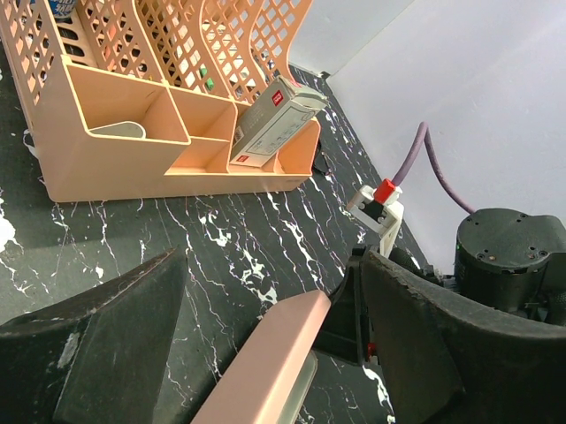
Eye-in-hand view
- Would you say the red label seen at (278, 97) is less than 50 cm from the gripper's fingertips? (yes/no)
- Yes.
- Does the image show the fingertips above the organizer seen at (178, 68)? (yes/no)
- No.
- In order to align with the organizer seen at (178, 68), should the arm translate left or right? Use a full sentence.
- In the photo, the organizer seen at (178, 68) is found to the left of the gripper.
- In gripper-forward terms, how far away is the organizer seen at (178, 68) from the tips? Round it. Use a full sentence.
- Along where the gripper points, the separation between its tips and the organizer seen at (178, 68) is 31 cm.
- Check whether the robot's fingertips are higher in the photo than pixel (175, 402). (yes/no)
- Yes.
